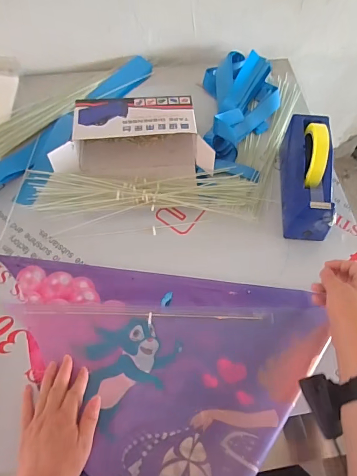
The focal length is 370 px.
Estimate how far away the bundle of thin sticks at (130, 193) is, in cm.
65.1
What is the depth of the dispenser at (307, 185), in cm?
62.5
